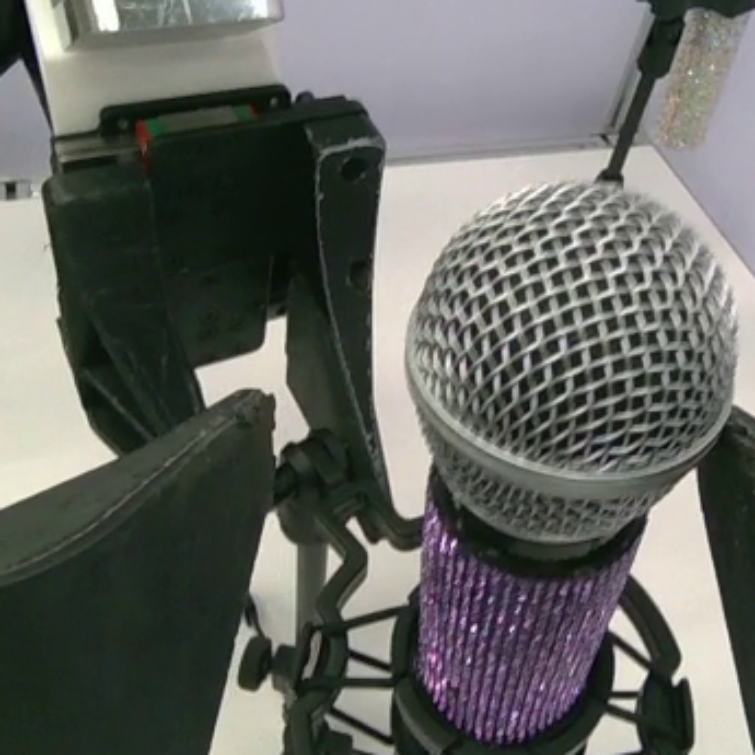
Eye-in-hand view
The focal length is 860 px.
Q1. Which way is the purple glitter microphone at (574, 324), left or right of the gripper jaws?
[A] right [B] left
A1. A

